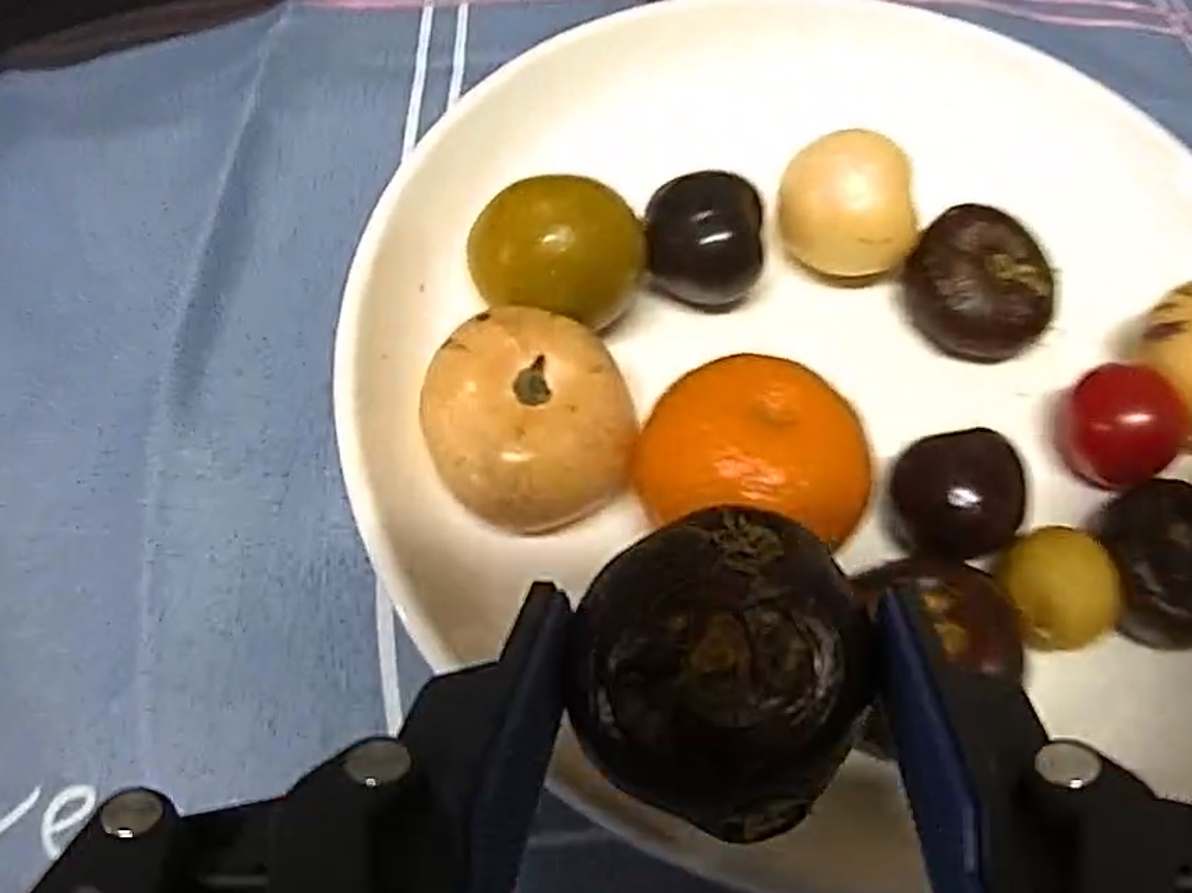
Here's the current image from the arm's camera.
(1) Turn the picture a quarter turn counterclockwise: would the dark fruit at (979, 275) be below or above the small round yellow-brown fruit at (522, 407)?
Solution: above
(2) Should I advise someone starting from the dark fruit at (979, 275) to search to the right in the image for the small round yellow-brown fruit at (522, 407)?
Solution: no
